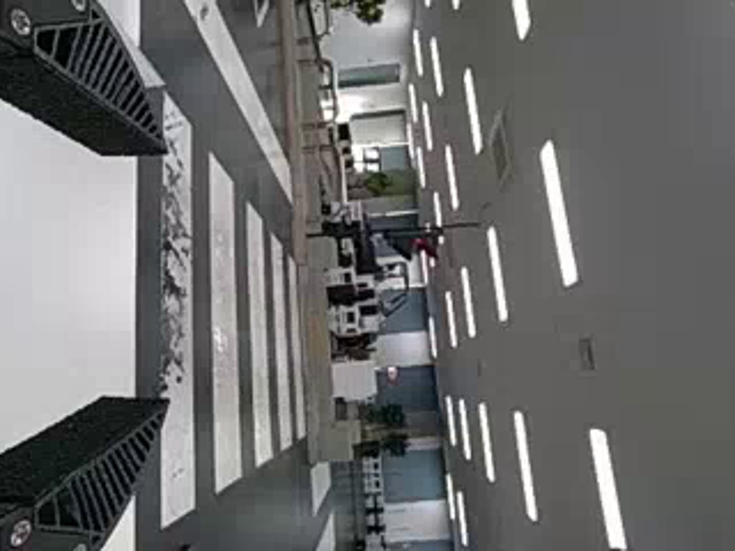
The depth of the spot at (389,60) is 11731 mm.
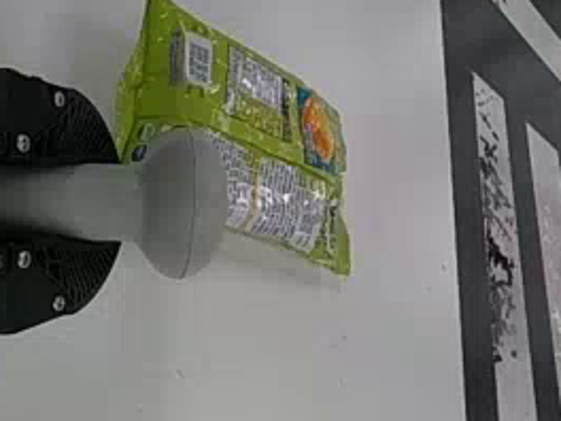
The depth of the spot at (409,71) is 624 mm.
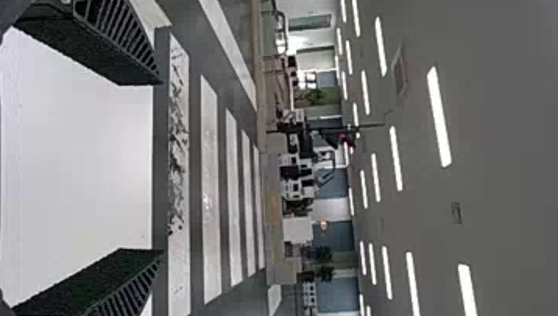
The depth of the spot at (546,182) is 2356 mm.
